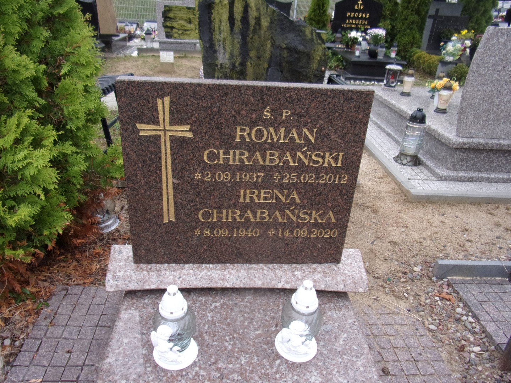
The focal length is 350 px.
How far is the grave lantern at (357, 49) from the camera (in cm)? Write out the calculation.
Edges: (358, 41), (357, 56)
Physical span ~ 28.4 cm
Span in the image = sqrt((358 - 357)**2 + (56 - 41)**2) = 15 px
Depth = focal length * physical span / span in the image = 350 * 28.4 / 15 = 662.7 cm
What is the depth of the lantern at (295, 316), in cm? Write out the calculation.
Edges: (306, 280), (294, 362)
Physical span ~ 28.1 cm
Span in the image = sqrt((306 - 294)**2 + (362 - 280)**2) = 83 px
Depth = focal length * physical span / span in the image = 350 * 28.1 / 83 = 118.5 cm
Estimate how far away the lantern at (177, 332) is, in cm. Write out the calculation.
Edges: (170, 284), (178, 369)
Physical span ~ 27.7 cm
Span in the image = sqrt((178 - 170)**2 + (369 - 284)**2) = 85 px
Depth = focal length * physical span / span in the image = 350 * 27.7 / 85 = 114.1 cm
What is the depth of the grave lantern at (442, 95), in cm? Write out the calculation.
Edges: (450, 81), (439, 113)
Physical span ~ 29.5 cm
Span in the image = sqrt((450 - 439)**2 + (113 - 81)**2) = 34 px
Depth = focal length * physical span / span in the image = 350 * 29.5 / 34 = 303.7 cm
